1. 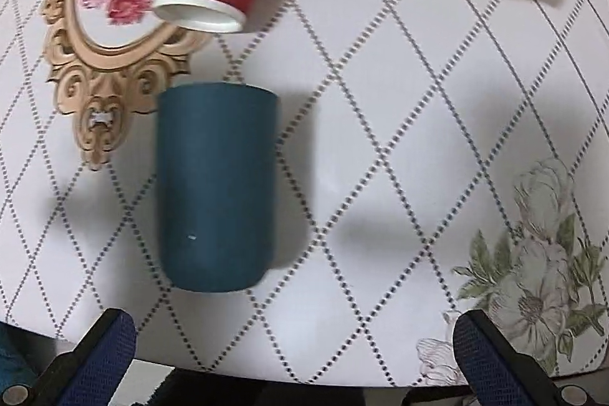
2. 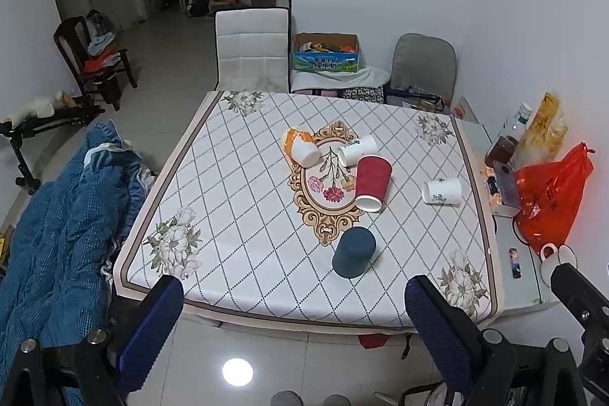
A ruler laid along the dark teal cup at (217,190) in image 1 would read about 0.11 m.
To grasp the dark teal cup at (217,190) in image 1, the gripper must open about 0.06 m.
